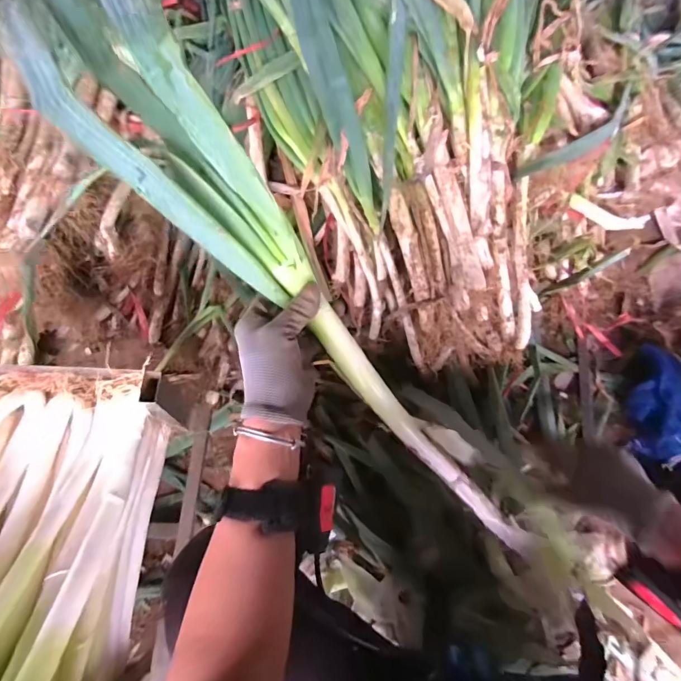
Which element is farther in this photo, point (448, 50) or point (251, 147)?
point (251, 147)

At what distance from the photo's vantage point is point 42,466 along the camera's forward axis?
475 millimetres

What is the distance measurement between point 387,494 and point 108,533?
1.233ft

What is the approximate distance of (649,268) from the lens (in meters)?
0.90

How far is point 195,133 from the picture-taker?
295mm

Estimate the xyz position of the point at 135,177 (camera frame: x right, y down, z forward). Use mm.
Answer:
(-159, -127, 305)

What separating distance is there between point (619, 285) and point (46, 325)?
121.3 cm

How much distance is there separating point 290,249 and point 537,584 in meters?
0.51

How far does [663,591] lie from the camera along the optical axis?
32.8 cm

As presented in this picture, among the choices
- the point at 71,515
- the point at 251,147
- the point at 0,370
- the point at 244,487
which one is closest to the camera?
the point at 244,487

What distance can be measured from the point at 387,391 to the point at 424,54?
50.4 centimetres

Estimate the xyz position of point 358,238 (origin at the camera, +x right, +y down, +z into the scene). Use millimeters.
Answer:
(34, -180, 684)

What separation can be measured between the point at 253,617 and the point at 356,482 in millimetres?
384

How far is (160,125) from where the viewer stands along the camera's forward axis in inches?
12.37

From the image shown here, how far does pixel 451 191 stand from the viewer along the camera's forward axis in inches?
23.58

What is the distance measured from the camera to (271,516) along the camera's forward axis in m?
0.29

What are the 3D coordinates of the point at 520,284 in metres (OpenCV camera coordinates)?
(0.298, -0.092, 0.631)

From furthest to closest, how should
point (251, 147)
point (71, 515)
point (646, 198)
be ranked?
point (646, 198) > point (251, 147) > point (71, 515)

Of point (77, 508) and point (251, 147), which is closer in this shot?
point (77, 508)

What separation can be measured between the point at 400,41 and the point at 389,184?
18.9cm

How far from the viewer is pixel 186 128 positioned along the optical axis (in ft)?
0.97

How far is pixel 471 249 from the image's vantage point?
0.60 metres

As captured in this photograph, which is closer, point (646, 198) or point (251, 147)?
point (251, 147)
